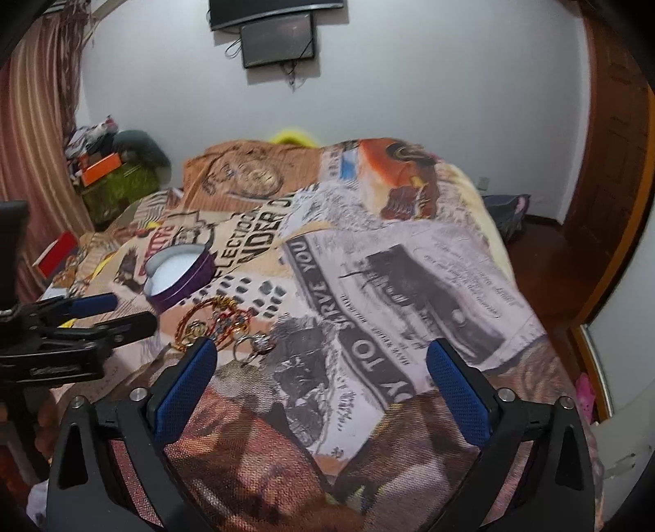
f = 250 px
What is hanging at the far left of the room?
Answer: It is a striped curtain in brownish and reddish tones.
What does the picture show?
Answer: A gripper faces a bed with a newspaper-style printed cover, on which lie a round purple-rimmed container and some jewellery, in a room with pale walls and a wooden door.
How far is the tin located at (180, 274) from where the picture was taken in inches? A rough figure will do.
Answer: 11
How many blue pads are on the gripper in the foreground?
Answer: Two blue pads.
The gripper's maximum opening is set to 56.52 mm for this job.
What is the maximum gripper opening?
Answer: 56.52 mm
